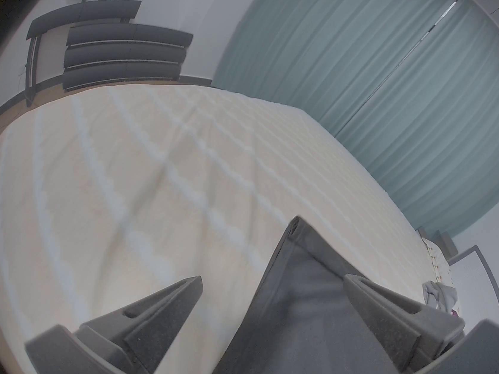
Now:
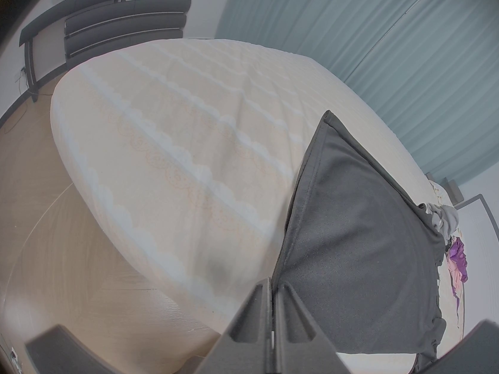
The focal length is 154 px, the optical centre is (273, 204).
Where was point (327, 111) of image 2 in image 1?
[296, 220]
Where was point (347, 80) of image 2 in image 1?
[338, 134]
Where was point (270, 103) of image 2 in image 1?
[178, 230]
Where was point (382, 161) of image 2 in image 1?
[375, 266]
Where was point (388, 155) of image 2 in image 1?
[383, 243]
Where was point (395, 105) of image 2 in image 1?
[387, 160]
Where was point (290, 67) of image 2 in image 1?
[266, 126]
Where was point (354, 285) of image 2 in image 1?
out of view
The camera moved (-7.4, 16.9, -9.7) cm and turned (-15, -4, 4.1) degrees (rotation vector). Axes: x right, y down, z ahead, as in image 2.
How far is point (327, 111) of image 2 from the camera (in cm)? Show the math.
In image 1: (296, 220)
Lens distortion: too large to triangulate
Estimated depth ≈ 29.2 cm
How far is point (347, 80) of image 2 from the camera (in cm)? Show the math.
In image 1: (338, 134)
Lens distortion: too large to triangulate
Estimated depth ≈ 110.5 cm
